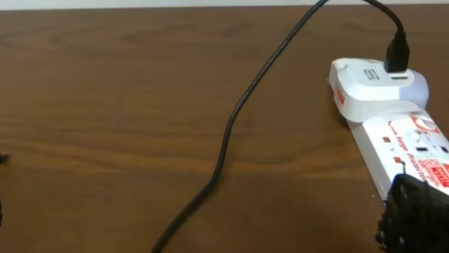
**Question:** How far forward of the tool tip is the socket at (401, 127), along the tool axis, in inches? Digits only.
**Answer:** 7.6

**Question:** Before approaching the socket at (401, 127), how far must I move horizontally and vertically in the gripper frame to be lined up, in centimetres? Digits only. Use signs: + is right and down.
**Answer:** (17.5, 9.8)

